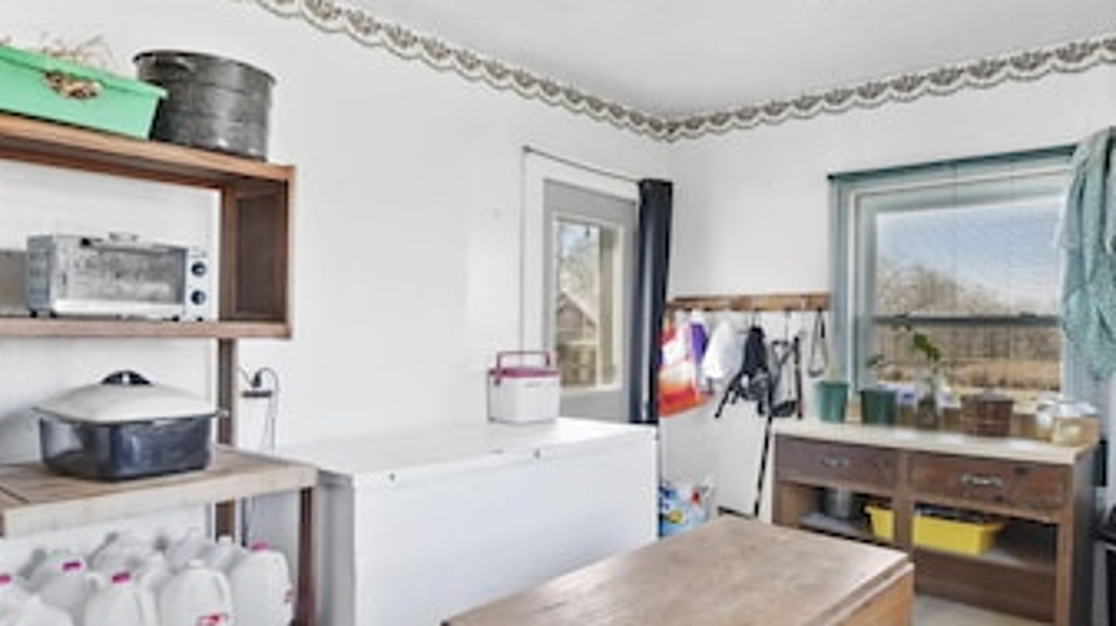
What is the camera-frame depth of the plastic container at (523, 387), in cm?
314.3
